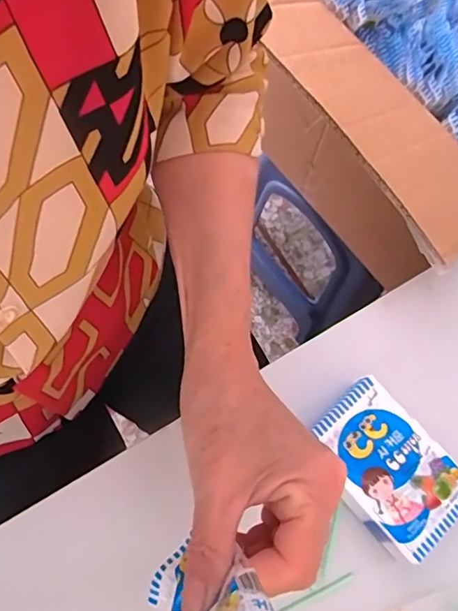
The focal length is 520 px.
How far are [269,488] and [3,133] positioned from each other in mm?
187

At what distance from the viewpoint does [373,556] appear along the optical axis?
350 mm

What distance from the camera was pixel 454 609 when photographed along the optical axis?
1.115 feet

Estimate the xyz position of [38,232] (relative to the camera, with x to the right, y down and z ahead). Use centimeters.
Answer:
(-9.1, -3.5, 24.9)

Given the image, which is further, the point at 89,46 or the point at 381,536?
the point at 381,536

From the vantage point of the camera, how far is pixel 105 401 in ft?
1.865

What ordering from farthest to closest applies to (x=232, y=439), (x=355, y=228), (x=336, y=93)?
(x=355, y=228) > (x=336, y=93) > (x=232, y=439)

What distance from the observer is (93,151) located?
0.772 ft

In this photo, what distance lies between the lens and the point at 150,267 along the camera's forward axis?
460 mm

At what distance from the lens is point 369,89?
0.437 metres

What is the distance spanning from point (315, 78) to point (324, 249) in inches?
29.75

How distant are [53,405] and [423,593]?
298mm

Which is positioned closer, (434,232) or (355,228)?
(434,232)

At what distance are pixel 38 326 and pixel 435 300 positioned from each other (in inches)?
11.87

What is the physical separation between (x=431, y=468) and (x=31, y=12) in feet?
1.112

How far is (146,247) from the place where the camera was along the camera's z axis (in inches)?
17.62

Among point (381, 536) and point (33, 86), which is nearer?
point (33, 86)

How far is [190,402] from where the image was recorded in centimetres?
24.6

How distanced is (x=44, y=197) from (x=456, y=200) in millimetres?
315

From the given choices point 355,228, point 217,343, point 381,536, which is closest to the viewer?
point 217,343

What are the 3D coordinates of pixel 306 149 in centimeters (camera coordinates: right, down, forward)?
(9.3, -18.7, 63.5)

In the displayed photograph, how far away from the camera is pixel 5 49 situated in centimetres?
19.5

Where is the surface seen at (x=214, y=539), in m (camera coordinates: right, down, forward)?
(-0.006, 0.103, 0.225)
